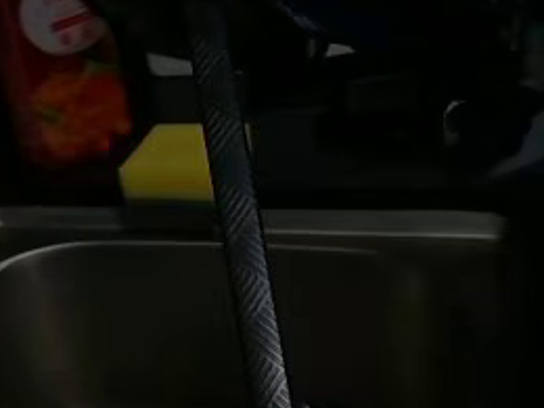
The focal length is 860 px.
1. How far would I have to move to get from the point at (15, 402) to the chopstick at (243, 256) in a straight line?
54.5 centimetres
2. Length of the straight line joining the point at (38, 80) and the point at (331, 268)?
25.3 centimetres
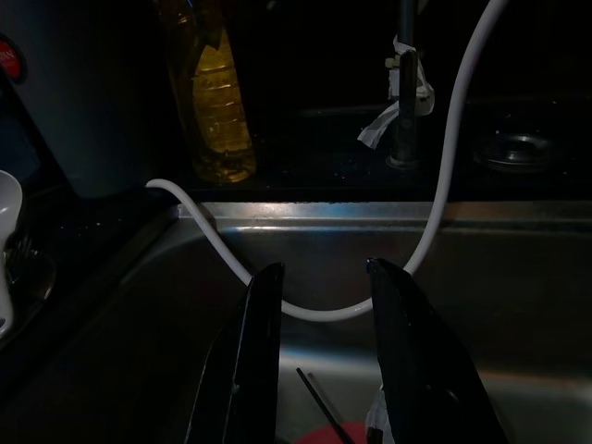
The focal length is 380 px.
3. How far would I have to move to get from the point at (3, 280) to the white hose at (443, 176) in a straight line?
33.7 centimetres
4. Length of the straight line joining the point at (55, 400) and the point at (549, 143)?
46.8 centimetres
